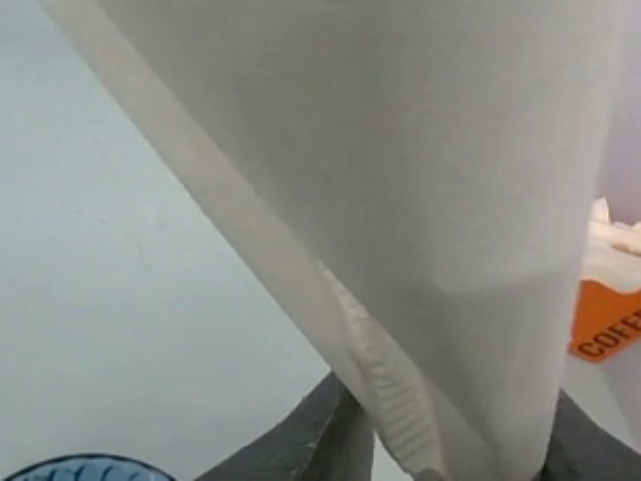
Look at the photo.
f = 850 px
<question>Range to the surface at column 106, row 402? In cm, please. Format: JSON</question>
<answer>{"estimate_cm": 51.5}</answer>
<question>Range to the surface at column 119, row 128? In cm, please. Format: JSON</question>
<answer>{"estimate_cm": 62.3}</answer>
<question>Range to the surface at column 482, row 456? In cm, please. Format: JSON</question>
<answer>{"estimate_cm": 11.0}</answer>
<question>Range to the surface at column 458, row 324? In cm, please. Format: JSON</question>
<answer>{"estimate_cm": 9.4}</answer>
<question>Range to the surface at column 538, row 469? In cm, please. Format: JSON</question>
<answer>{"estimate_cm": 9.7}</answer>
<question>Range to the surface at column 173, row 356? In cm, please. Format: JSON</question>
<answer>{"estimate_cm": 55.0}</answer>
